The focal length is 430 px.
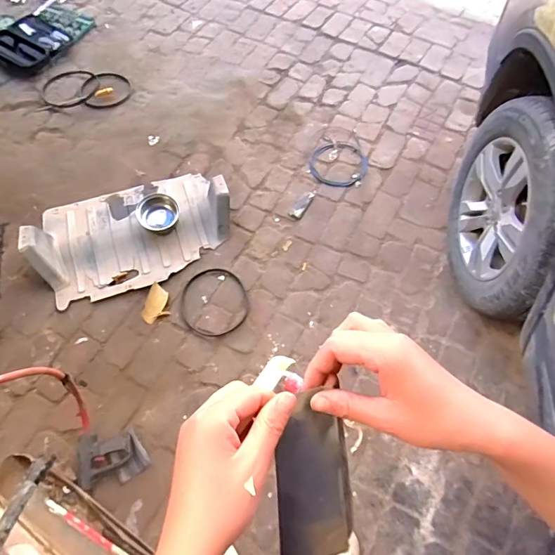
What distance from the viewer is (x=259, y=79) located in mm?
2127

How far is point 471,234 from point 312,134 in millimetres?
854

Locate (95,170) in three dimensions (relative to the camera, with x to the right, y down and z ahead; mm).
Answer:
(-785, -463, 1850)

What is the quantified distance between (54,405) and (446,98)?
2079 millimetres

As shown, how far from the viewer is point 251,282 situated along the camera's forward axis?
1.60m

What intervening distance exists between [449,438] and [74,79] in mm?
2343

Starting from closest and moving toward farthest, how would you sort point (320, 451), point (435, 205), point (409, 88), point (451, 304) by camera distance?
1. point (320, 451)
2. point (451, 304)
3. point (435, 205)
4. point (409, 88)

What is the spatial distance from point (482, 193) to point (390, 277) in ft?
1.37

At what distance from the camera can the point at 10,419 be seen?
140.0cm

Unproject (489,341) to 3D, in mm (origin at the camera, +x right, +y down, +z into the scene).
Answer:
(750, 228, 1516)

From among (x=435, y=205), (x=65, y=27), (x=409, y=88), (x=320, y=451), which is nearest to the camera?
(x=320, y=451)

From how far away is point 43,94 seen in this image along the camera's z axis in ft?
6.65

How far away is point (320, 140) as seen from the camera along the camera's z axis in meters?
1.93

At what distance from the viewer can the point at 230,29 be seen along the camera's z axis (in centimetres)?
228.9

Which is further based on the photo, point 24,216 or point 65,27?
point 65,27

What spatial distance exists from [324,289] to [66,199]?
112.6 centimetres

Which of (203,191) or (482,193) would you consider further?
(203,191)

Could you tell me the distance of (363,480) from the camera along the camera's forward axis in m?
1.30

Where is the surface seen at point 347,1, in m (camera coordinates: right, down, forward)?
(0.395, -1.558, 2.418)

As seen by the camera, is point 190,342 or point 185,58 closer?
point 190,342

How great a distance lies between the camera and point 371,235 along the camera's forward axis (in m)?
1.69

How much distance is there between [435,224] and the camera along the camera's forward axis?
1709 mm

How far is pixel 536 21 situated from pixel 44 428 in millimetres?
1856
